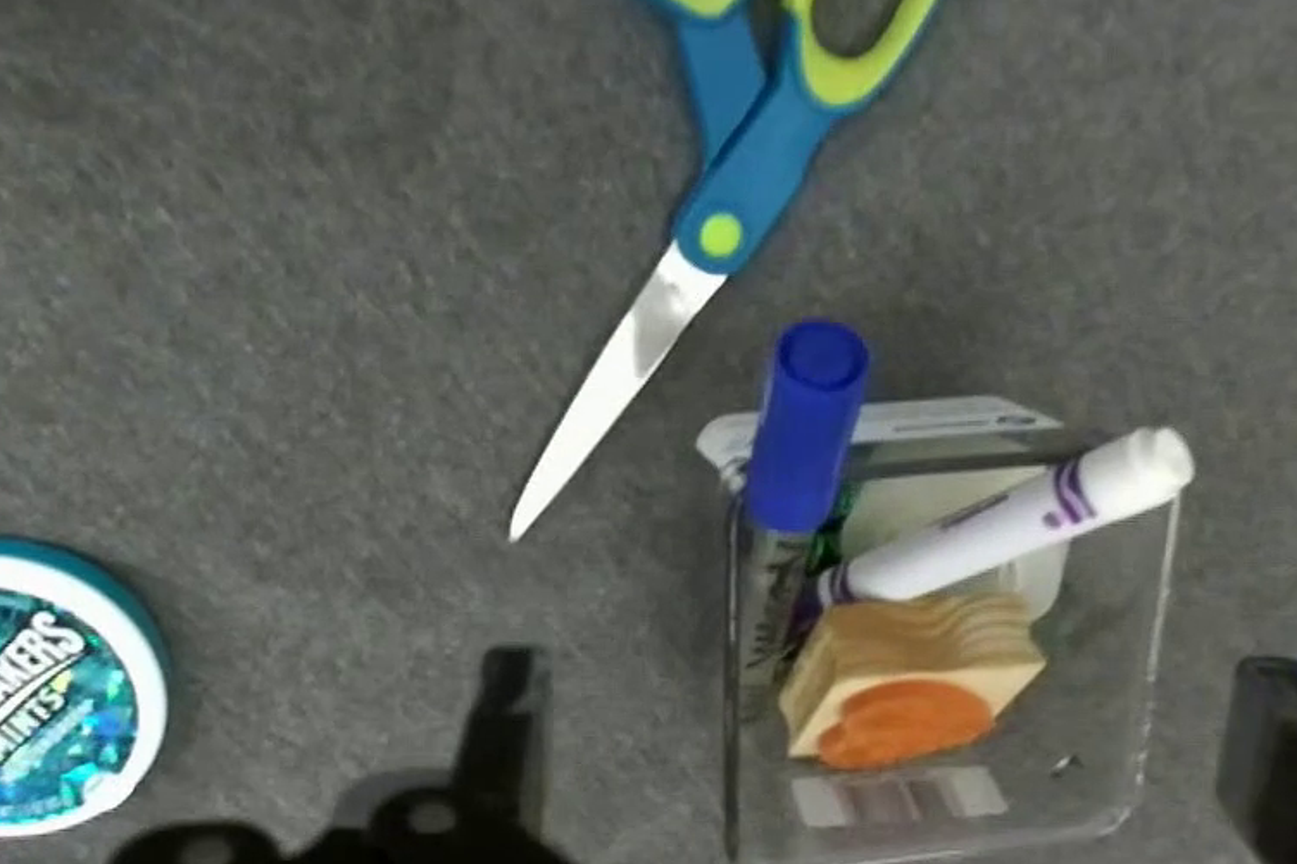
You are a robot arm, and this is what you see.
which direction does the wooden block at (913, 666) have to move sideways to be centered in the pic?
Left

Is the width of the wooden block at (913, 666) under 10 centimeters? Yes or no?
Yes

